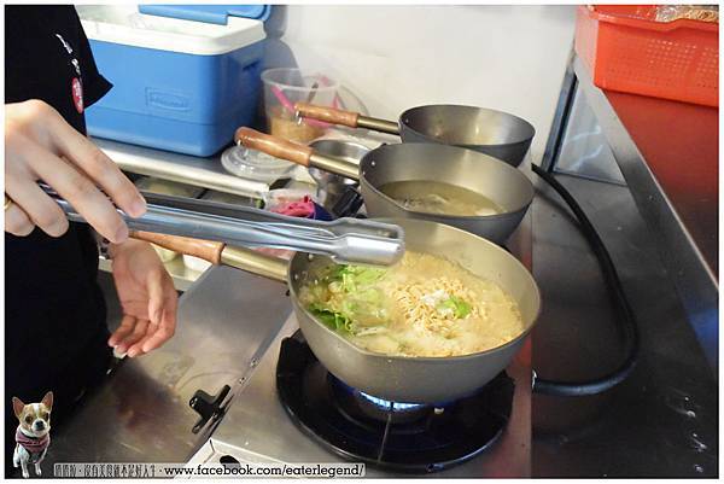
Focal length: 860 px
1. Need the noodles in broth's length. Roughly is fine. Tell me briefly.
Probably 20 centimetres.
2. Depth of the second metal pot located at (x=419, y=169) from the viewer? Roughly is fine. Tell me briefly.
105 centimetres.
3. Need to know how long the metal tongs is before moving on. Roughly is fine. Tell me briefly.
It's about 27 centimetres long.
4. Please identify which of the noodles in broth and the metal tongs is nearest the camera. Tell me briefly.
The metal tongs.
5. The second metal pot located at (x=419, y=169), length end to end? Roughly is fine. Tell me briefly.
Somewhere around 36 centimetres.
